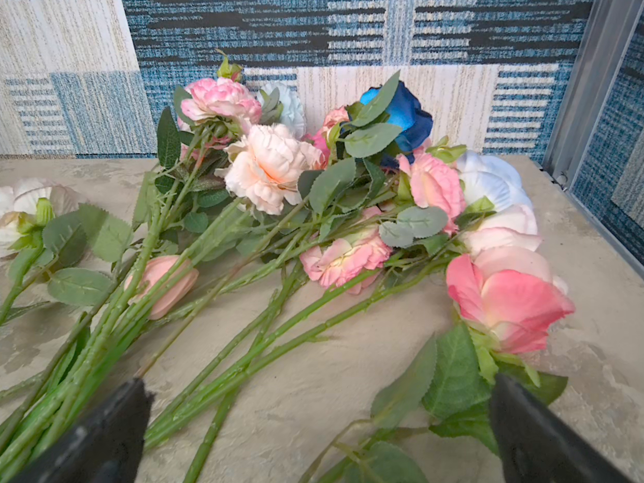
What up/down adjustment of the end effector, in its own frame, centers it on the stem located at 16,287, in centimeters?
down by 7.5

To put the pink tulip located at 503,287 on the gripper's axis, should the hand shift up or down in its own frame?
down

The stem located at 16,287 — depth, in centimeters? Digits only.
24.8

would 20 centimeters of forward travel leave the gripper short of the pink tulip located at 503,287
no

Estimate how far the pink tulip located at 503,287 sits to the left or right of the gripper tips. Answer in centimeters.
right by 11.5

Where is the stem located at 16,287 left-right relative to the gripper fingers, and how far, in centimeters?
left by 21.3

